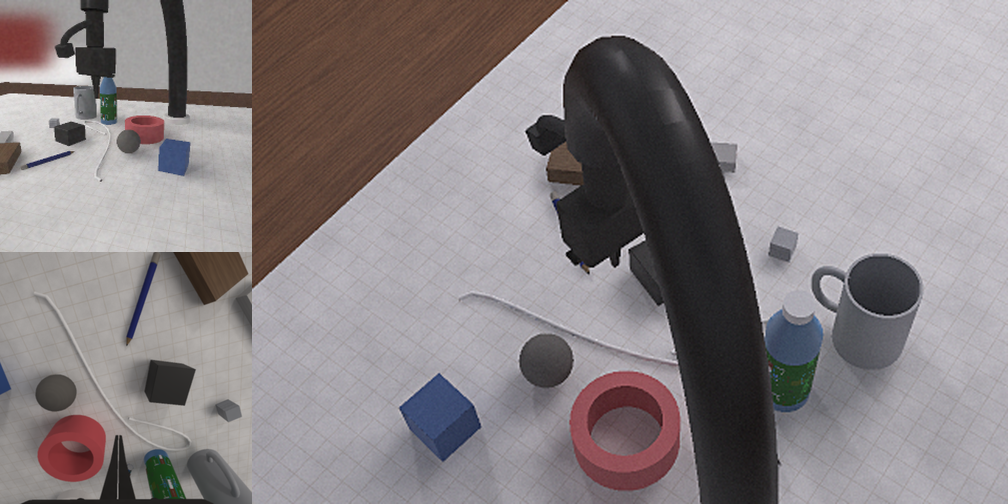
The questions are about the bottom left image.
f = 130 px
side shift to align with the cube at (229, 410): right: 193 mm
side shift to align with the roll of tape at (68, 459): left: 102 mm
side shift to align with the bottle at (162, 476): right: 75 mm
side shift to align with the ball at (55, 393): left: 87 mm
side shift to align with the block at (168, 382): right: 73 mm
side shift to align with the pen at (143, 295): right: 35 mm
